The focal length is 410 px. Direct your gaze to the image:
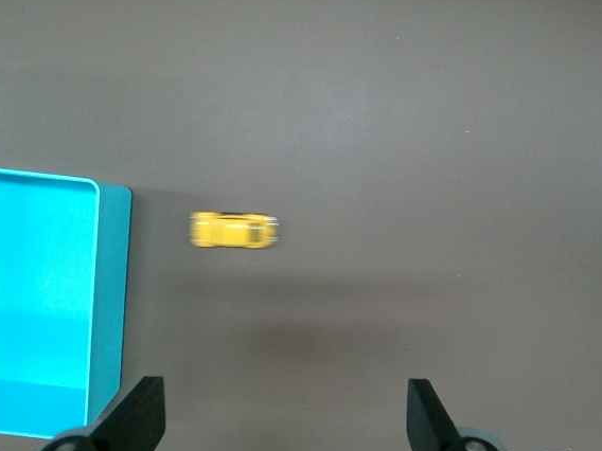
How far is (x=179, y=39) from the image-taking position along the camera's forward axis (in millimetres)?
530

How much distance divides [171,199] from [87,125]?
0.146 metres

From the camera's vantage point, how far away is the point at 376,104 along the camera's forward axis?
0.524 m

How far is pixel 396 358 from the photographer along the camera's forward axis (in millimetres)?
554

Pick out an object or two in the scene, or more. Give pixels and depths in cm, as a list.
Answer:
- tray [112,288]: 51.4 cm
- car [234,230]: 54.4 cm

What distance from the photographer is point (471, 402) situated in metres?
0.555

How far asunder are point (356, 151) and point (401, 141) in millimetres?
59

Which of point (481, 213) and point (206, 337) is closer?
point (481, 213)

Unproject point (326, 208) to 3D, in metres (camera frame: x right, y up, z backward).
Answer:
(0.034, 0.023, -0.540)

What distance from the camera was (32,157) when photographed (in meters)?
0.554

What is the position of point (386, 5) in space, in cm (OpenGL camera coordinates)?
(10.7, 27.6, -51.2)

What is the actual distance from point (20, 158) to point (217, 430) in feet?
1.503

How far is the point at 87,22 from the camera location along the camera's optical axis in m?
0.534

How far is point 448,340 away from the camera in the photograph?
0.548 meters

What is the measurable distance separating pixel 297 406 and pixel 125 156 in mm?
411

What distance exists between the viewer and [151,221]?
554 millimetres
